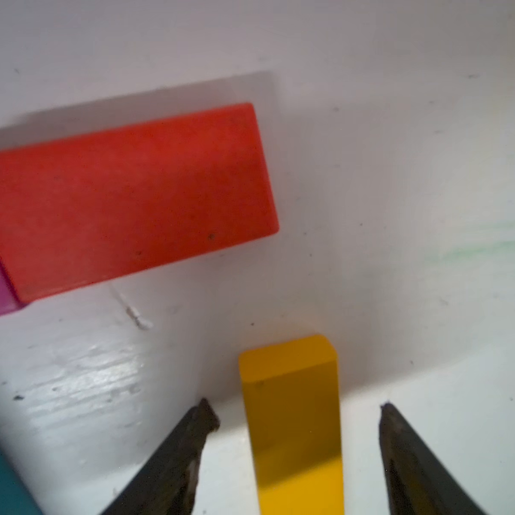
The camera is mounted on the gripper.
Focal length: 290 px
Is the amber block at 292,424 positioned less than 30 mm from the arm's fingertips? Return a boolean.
True
